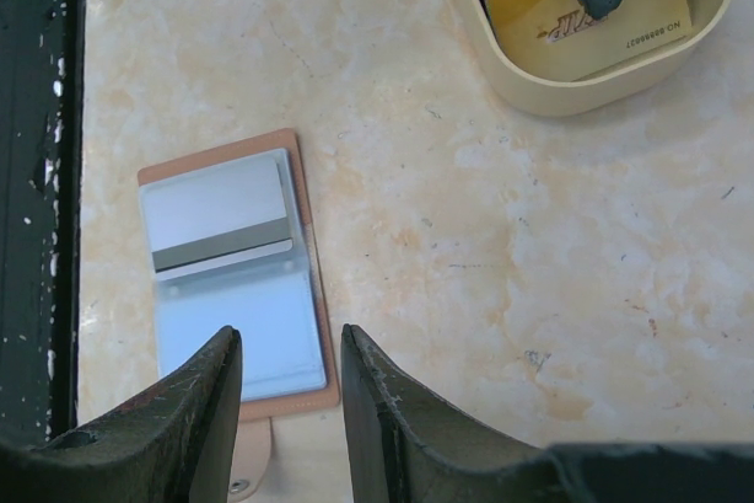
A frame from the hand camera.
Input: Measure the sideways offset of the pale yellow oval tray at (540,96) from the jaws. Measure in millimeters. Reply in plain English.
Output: 115mm to the right, approximately.
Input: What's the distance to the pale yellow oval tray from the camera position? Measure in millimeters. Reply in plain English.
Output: I'd say 248mm.
